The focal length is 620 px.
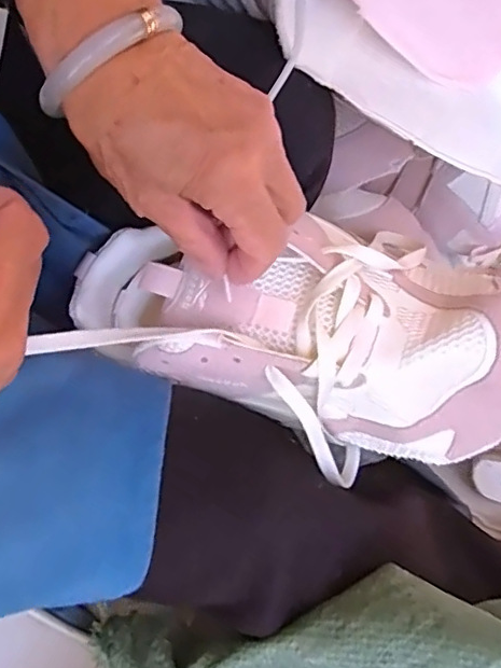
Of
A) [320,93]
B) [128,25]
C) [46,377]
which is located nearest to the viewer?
[128,25]

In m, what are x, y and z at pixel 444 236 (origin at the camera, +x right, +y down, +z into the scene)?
(0.158, -0.083, 0.513)

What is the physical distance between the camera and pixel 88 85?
0.722ft

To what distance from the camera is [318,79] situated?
0.318 m

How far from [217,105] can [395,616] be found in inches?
10.14

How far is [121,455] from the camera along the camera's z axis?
287mm

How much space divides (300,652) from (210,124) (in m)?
0.270

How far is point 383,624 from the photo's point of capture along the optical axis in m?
0.327

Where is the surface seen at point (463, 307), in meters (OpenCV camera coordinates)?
(0.105, -0.015, 0.314)

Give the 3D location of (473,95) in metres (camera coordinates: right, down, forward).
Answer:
(0.129, -0.141, 0.356)

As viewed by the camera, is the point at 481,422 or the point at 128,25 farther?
the point at 481,422

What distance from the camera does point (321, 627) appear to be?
1.118ft

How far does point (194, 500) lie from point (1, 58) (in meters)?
0.259

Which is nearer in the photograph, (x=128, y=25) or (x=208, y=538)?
(x=128, y=25)

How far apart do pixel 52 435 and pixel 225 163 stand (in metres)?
0.148

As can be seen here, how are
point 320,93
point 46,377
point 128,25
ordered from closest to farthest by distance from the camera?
point 128,25 → point 46,377 → point 320,93

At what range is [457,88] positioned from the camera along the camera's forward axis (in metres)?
0.352

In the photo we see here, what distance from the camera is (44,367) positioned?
29.7 cm

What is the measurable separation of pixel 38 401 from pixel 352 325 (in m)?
0.152

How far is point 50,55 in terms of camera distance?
22.1cm

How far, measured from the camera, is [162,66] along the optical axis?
227mm

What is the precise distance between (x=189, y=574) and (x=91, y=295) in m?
0.158
